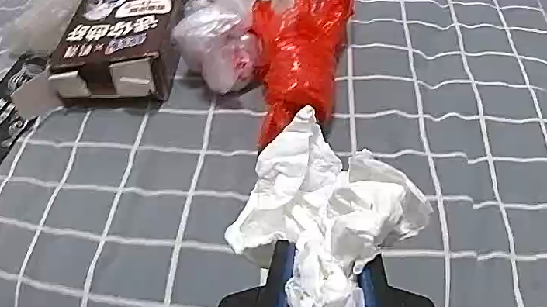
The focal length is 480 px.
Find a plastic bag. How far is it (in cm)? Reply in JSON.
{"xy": [303, 39], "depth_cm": 31.1}
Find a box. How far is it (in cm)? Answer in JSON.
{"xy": [114, 53], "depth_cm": 30.6}
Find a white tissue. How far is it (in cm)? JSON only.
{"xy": [338, 217], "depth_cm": 11.9}
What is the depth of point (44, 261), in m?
0.240
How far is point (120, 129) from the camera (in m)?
0.317
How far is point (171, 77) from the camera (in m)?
0.345
